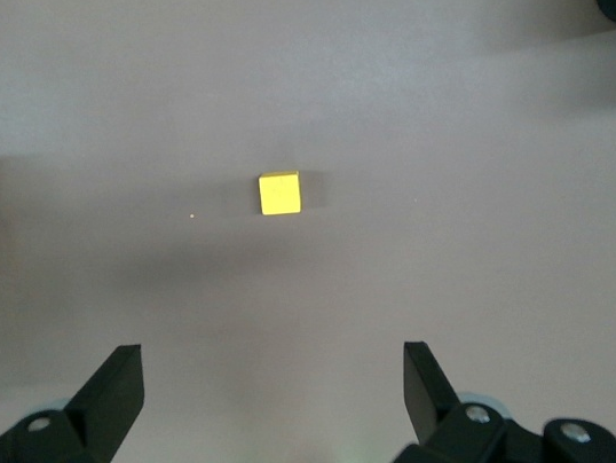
fingertips to the yellow block at [279, 193] ... 40.4 cm
